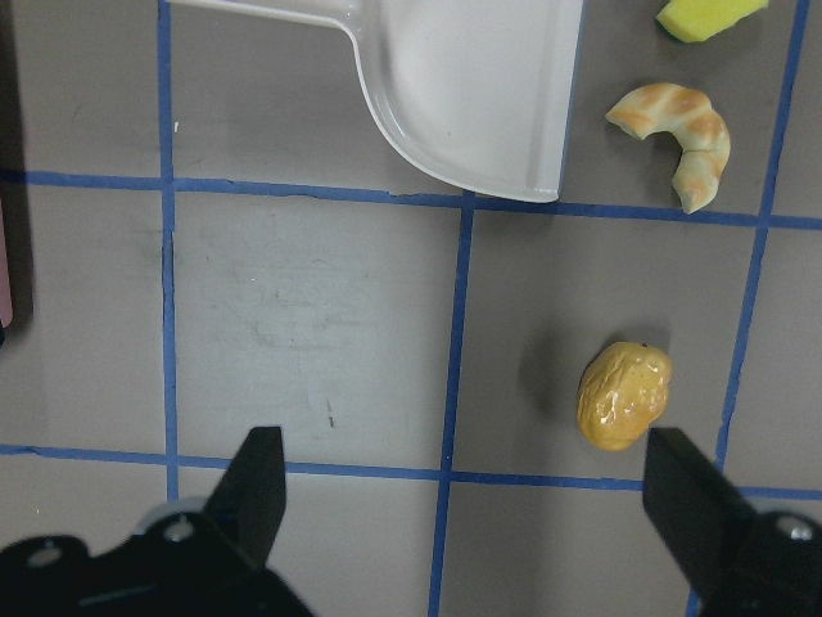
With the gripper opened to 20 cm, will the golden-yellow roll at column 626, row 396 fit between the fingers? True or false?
true
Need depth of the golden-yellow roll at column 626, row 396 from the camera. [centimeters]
~46 cm
